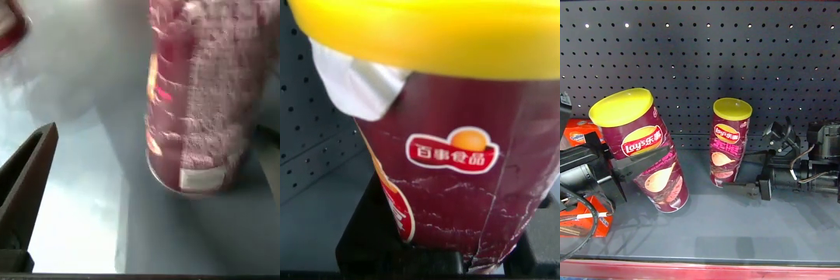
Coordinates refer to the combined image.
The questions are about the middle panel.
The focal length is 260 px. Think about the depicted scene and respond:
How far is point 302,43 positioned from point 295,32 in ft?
0.037

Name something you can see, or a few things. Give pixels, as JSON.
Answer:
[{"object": "can", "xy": [492, 171]}]

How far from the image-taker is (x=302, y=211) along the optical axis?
0.304 meters

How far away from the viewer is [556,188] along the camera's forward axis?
0.362m

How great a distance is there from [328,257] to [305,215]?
64 mm

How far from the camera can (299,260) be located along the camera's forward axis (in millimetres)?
258

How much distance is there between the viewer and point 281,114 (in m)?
0.263

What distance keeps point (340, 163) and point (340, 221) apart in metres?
0.090

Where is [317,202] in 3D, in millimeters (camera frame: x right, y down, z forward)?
(-126, 78, 316)

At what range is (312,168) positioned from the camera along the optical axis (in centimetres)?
32.3

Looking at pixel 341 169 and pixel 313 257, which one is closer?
pixel 313 257

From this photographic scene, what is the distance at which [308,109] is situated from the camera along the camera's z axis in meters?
0.286

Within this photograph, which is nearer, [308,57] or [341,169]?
[308,57]

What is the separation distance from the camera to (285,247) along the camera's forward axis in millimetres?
269

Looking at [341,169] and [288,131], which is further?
[341,169]

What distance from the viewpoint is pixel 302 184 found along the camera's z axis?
1.050 ft

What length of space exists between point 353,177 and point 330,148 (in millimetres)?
52

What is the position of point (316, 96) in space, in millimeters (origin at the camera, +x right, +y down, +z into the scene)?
(-115, -48, 287)
